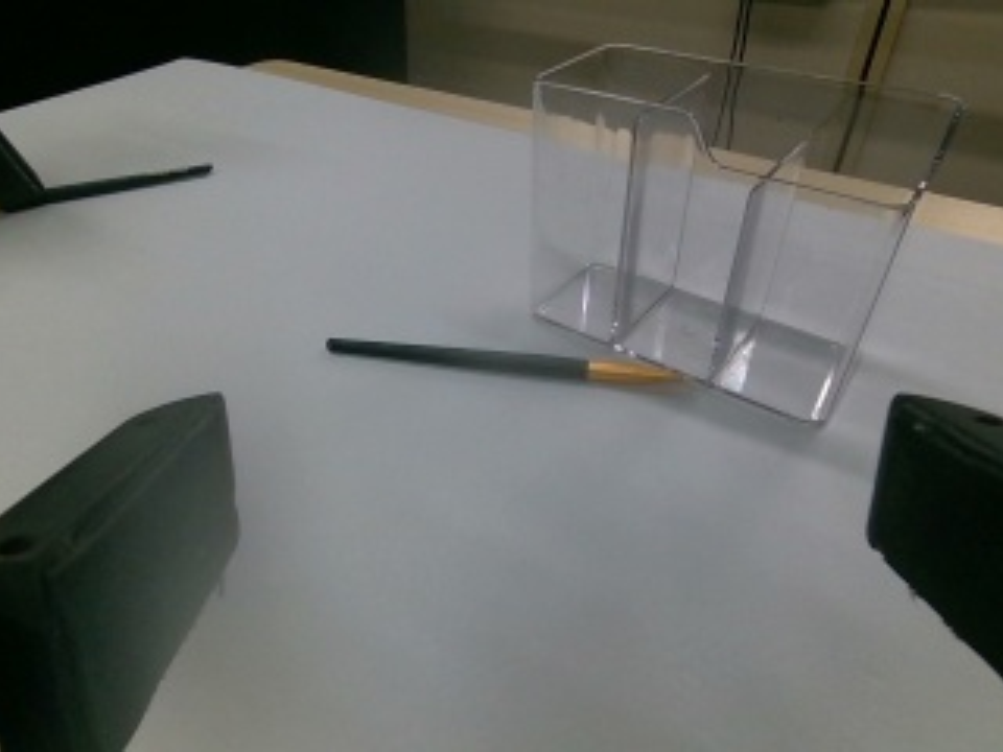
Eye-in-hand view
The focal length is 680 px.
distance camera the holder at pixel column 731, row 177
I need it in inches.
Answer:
It's roughly 8.2 in from the lens.
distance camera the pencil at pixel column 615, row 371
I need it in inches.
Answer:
It's roughly 10.3 in from the lens.
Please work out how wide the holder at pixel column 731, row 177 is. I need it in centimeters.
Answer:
12.5 cm, roughly.
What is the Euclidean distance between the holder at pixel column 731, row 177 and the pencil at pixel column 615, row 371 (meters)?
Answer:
Roughly 0.084 m in a straight line.
